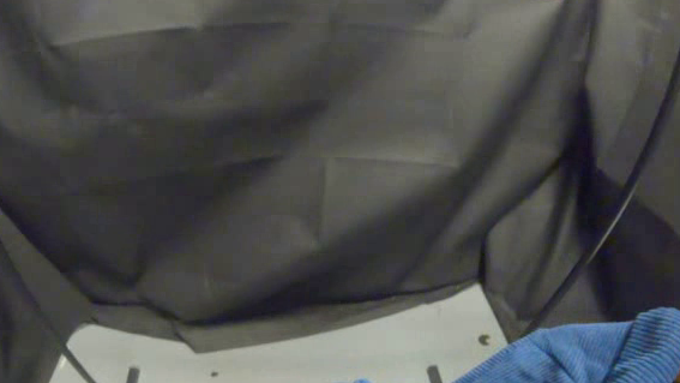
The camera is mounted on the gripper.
> Does the camera see point 116,178 from a shorter distance than the pale floor at 310,357? Reply YES or NO.
YES
> Figure out whether point 542,150 or point 307,108 is nearer the camera.
point 307,108
> Estimate the camera's range to point 77,253. (Unit: m) Roughly is fine. Just the number.
0.88
